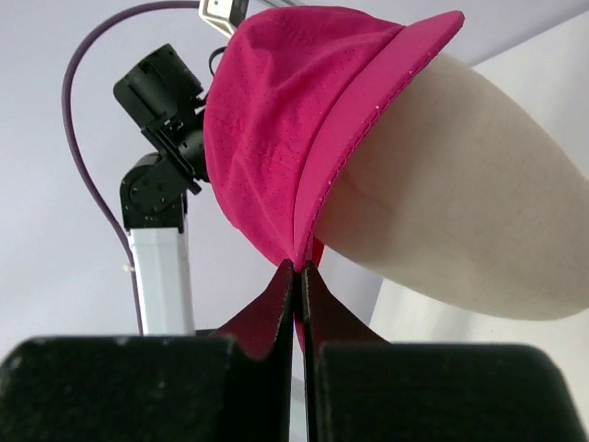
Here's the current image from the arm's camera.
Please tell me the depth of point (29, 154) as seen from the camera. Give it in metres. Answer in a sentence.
Point (29, 154) has a depth from the camera of 0.723 m.
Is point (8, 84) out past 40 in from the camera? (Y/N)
N
